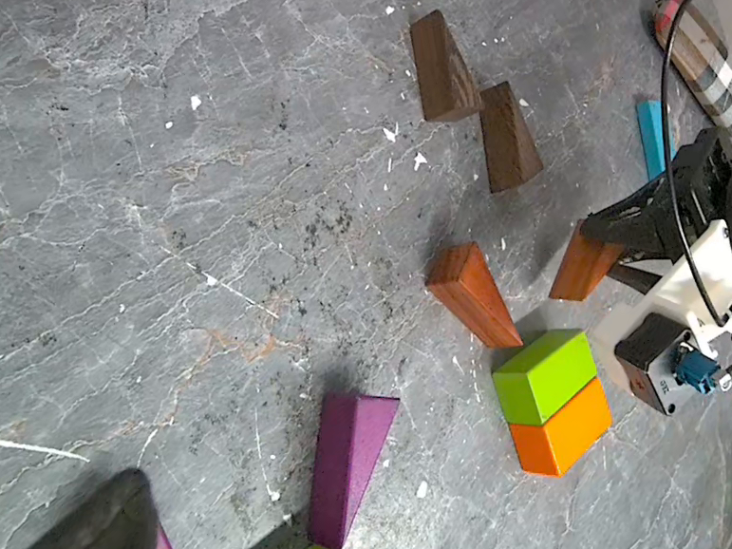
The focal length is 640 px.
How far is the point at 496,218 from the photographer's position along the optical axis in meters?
0.409

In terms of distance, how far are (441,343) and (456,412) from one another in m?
0.037

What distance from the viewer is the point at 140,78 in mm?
295

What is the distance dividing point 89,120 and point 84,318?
7.6 centimetres

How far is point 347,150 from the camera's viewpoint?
0.351 m

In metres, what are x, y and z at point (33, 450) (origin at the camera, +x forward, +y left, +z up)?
(0.268, 0.116, -0.056)

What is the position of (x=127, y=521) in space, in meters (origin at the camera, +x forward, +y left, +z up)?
(0.101, 0.031, -0.030)

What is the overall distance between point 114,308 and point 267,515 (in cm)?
10.8

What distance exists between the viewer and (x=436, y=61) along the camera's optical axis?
36.9cm

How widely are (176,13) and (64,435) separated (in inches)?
6.83

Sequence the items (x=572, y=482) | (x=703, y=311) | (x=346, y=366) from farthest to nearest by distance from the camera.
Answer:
(x=572, y=482)
(x=346, y=366)
(x=703, y=311)

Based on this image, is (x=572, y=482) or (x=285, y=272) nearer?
(x=285, y=272)

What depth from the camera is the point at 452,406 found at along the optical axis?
375 millimetres

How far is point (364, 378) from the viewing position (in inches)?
13.57

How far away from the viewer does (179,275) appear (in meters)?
0.299

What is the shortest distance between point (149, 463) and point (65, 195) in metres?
0.106

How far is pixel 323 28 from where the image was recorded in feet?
1.142

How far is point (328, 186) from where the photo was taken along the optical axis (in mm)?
342

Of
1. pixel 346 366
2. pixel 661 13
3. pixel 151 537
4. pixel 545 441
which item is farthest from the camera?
pixel 661 13

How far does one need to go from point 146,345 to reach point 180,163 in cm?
7.4

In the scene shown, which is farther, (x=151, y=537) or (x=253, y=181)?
(x=253, y=181)

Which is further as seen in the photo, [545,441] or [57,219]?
[545,441]

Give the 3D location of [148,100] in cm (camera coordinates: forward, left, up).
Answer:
(29.6, 9.5, 7.5)
